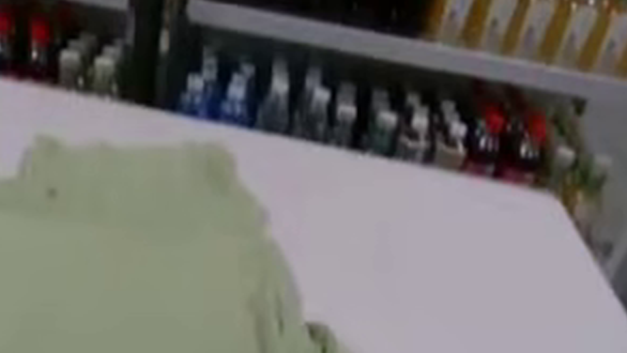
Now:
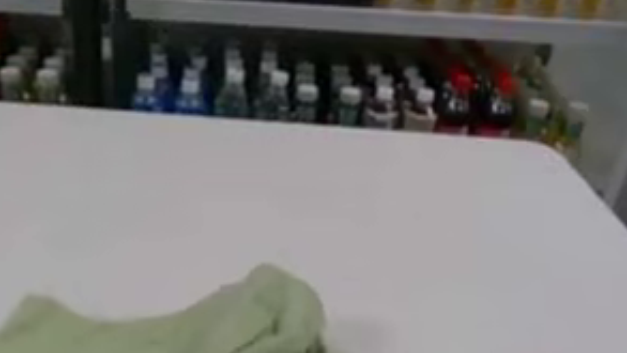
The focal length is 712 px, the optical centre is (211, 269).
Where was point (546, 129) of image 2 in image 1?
[570, 178]
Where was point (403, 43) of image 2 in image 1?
[443, 78]
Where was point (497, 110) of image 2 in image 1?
[525, 153]
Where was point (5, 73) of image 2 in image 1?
[65, 57]
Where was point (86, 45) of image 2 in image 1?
[145, 40]
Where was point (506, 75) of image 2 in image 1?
[538, 121]
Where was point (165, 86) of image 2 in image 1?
[213, 89]
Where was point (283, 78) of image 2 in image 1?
[325, 95]
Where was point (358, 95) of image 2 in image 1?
[394, 121]
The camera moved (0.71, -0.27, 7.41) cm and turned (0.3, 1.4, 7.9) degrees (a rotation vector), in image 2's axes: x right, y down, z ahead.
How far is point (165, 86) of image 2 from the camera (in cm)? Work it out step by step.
Same point in image 1: (213, 89)
Lens distortion: small
Corrected for the turn = (213, 89) rotated by (-0.3, -1.4, -7.9) degrees = (171, 95)
Shift in y = 95 − 86 = 9 px, too small to triangulate
Depth by eye ≈ 135.3 cm
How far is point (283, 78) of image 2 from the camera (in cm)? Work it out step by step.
Same point in image 1: (325, 95)
Lens distortion: small
Corrected for the turn = (325, 95) rotated by (-0.3, -1.4, -7.9) degrees = (283, 87)
Shift in y = 87 − 78 = 9 px, too small to triangulate
Depth by eye ≈ 130.1 cm
